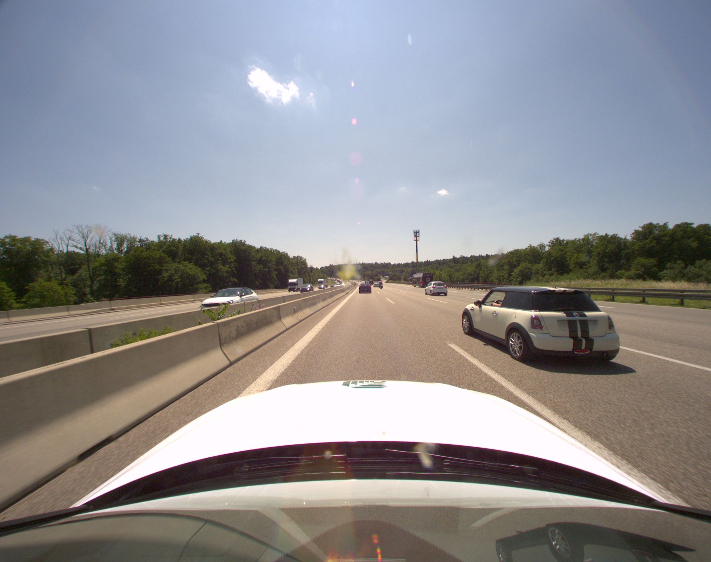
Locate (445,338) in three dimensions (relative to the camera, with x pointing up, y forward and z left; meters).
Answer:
(-1.53, 6.93, -2.21)

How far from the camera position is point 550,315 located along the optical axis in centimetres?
430

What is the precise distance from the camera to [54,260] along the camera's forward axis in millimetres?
77627

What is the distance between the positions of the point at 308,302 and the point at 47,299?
65834 millimetres

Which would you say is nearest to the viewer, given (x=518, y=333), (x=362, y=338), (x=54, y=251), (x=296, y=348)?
(x=518, y=333)

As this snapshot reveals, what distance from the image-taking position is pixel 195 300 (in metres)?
37.4

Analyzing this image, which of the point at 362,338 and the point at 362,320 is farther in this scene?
the point at 362,320

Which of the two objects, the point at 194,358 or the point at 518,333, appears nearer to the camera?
the point at 194,358

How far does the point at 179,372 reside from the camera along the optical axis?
3.71 m

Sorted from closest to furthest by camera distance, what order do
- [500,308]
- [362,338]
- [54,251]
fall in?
1. [500,308]
2. [362,338]
3. [54,251]

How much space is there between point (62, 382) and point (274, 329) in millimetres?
5227

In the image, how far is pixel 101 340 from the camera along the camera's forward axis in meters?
4.56

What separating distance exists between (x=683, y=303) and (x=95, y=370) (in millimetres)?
23775

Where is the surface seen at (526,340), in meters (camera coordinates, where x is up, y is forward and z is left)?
(-1.09, 4.80, -3.00)

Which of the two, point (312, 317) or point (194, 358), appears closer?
point (194, 358)

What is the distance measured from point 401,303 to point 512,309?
12456mm

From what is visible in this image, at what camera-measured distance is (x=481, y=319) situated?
21.4ft

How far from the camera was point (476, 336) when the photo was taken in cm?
712

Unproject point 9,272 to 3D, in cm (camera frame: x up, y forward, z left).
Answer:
(194, 7312, 9656)

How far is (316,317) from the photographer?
11456 mm

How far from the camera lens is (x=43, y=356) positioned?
3.73m

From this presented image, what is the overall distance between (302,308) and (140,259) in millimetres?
82223

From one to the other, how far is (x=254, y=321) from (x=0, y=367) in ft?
12.0
